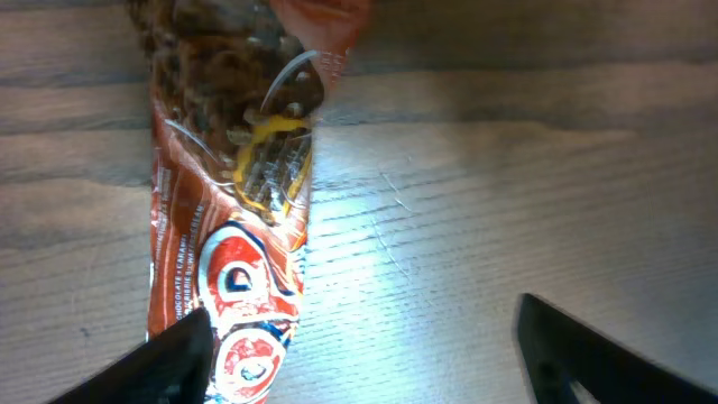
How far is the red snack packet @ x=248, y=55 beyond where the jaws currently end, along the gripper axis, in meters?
0.006 m.

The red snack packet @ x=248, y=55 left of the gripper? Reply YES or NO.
YES

